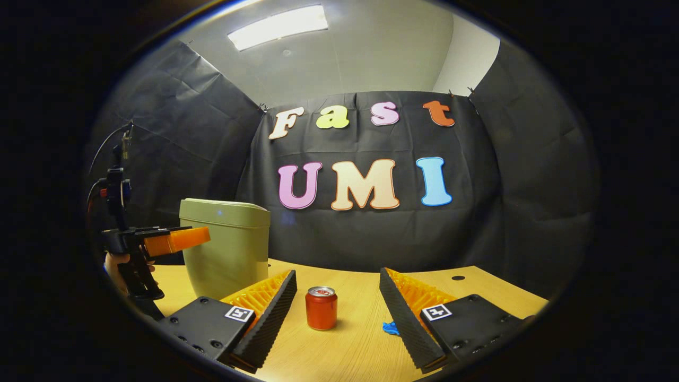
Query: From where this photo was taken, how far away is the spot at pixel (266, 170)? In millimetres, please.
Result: 1114 millimetres
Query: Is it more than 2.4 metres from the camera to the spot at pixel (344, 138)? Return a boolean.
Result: false
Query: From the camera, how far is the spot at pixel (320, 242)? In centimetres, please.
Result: 92.5 centimetres
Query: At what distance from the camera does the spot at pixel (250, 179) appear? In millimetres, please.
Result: 1135 millimetres
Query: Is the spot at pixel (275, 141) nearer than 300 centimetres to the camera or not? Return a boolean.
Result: true
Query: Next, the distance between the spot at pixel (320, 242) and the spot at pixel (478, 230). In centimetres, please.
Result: 88.2 centimetres
